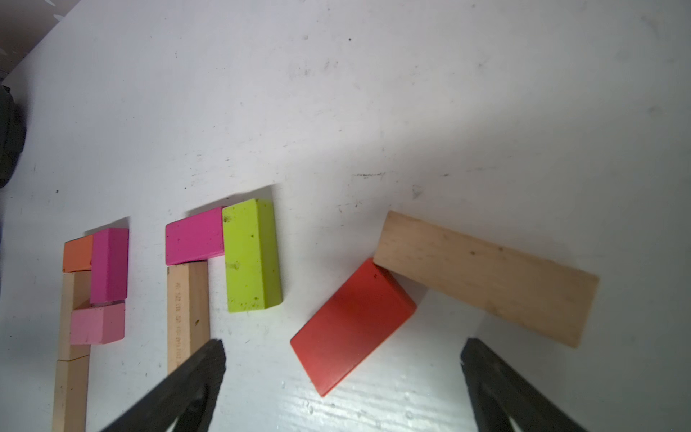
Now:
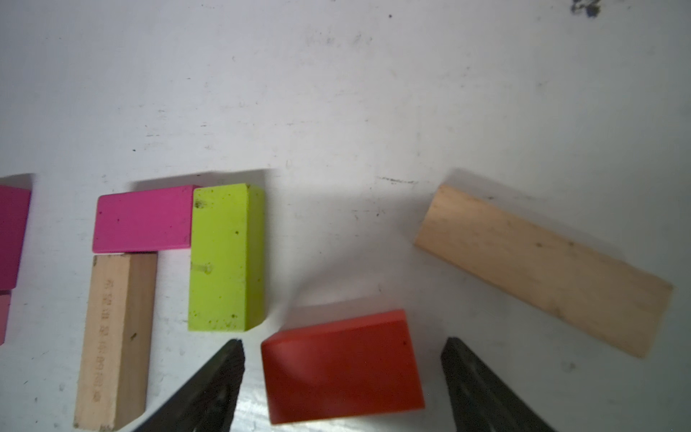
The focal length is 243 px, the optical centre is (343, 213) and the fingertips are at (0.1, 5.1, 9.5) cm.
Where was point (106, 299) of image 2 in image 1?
[177, 296]
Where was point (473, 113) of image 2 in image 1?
[424, 105]
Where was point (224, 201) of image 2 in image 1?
[242, 214]
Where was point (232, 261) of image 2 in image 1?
[251, 257]
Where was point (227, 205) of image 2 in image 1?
[244, 217]
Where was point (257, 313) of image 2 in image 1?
[273, 295]
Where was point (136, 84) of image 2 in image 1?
[182, 139]
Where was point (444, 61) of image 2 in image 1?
[396, 65]
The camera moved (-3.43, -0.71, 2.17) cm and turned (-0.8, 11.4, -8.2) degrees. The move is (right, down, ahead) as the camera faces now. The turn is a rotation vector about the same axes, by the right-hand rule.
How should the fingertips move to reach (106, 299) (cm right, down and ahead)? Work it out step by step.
Same point in image 1: (177, 296)
Lens distortion: small
Without the rotation = (177, 296) rotated by (0.8, -11.4, 8.2) degrees = (82, 275)
Shift in x = 82 - 106 = -24 px
Pixels from centre = 82 - 343 = -261 px
Depth = (focal length × move right - pixels from centre × move ahead) / shift = (243 × (-3.43) - (-261) × 2.17) / (-24) = (-833.49 - (-566.37)) / (-24) = -267.12 / (-24) = 11.1 cm
Right of the camera ≈ -10.9 cm
Down from the camera ≈ 3.7 cm
Offset = (right, down, depth) - fingertips = (-10.9, 3.7, 11.1) - (0.1, 5.1, 9.5) = (-11.0, -1.4, 1.6) cm
Between the fingers? no
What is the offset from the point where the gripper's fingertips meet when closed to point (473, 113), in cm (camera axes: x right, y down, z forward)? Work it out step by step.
Same point in image 1: (424, 105)
Lens distortion: small
Without the rotation = (424, 105) rotated by (0.8, -11.4, 8.2) degrees = (387, 115)
Shift in x = 387 - 473 = -86 px
Pixels from centre = 387 - 343 = 44 px
Depth = (focal length × move right - pixels from centre × move ahead) / shift = (243 × (-3.43) - 44 × 2.17) / (-86) = (-833.49 - 95.48) / (-86) = -928.97 / (-86) = 10.8 cm
Right of the camera ≈ 5.8 cm
Down from the camera ≈ -4.1 cm
Offset = (right, down, depth) - fingertips = (5.8, -4.1, 10.8) - (0.1, 5.1, 9.5) = (5.7, -9.2, 1.3) cm
Between the fingers? no
